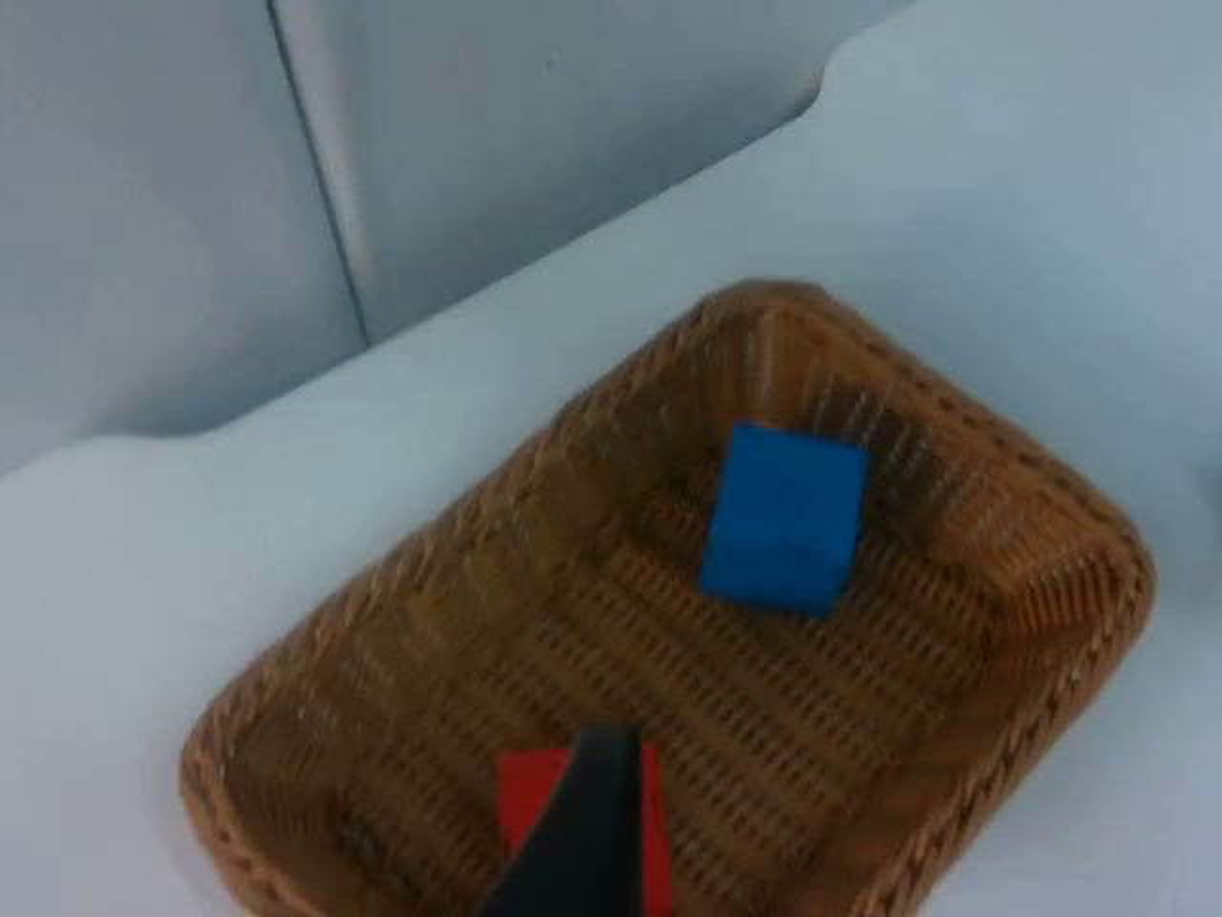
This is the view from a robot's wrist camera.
Input: If the red block located at (527, 774) and the blue cube located at (783, 535) exchange spots in this image, where does the red block located at (527, 774) sit relative to the blue cube located at (783, 535), left or right?
Output: right
Input: Which direction, left or right as seen in the image, should the red block located at (527, 774) be nudged to get it farther from the blue cube located at (783, 535)?
Output: left
